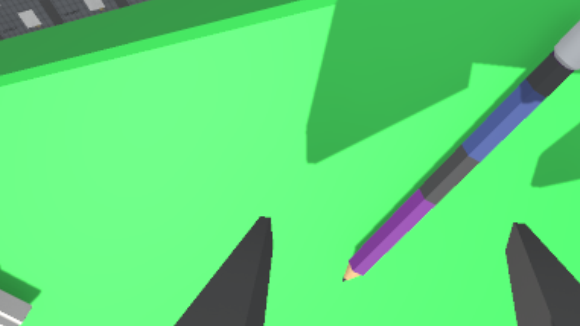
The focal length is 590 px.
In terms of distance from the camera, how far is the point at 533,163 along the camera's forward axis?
14.0cm

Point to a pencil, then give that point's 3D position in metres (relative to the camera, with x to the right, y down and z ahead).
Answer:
[484,139], at (0.045, -0.005, 0.130)

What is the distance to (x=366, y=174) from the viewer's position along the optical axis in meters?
0.152

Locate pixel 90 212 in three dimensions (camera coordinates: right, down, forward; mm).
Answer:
(-58, 14, 179)

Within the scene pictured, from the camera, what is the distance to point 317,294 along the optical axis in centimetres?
18.8

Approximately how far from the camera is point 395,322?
0.627 feet

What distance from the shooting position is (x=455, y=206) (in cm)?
15.4

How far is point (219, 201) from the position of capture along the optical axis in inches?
6.60

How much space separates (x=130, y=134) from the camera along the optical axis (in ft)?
0.515

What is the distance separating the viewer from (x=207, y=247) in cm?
18.1
